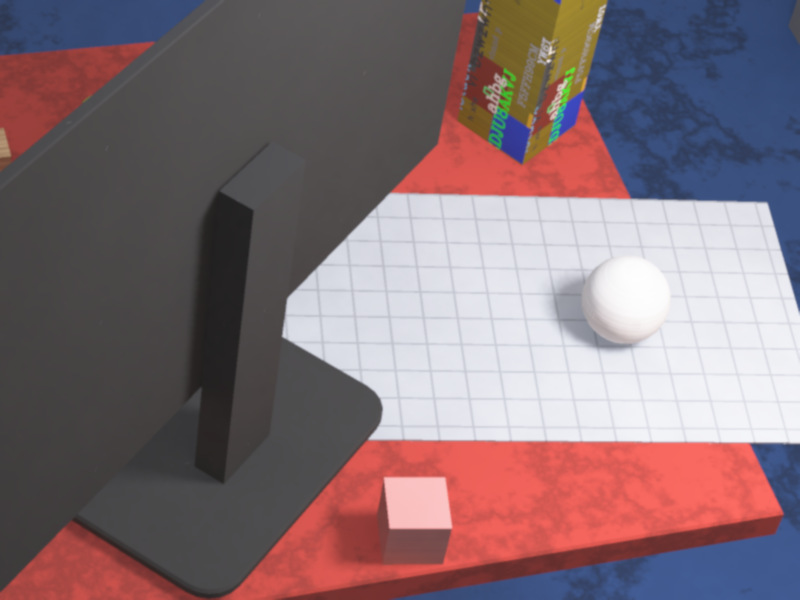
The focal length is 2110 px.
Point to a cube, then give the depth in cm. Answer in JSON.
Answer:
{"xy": [414, 521], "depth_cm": 141.2}

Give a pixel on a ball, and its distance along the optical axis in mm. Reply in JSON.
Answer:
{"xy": [626, 299], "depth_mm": 1551}

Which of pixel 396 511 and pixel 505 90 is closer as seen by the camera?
pixel 396 511

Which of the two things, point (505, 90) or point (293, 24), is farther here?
point (505, 90)

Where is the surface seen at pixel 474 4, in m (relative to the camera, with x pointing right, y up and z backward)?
(0.109, 0.431, -3.078)

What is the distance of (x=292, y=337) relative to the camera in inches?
61.44

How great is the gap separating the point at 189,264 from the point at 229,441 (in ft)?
0.596

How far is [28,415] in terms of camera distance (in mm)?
1181

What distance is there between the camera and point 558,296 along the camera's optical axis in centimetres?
162.3

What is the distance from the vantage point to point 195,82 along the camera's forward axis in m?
1.159

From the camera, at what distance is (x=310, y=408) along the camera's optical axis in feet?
4.937

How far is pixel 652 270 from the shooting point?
156.6cm

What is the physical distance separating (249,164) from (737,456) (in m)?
0.471

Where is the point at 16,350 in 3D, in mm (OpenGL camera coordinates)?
(-205, -27, -1128)

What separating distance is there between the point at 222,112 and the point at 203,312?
172mm

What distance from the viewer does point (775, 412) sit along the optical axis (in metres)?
1.572

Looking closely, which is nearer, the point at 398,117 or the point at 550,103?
the point at 398,117

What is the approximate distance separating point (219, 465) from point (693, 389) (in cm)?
37.2

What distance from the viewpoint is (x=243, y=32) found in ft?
3.877
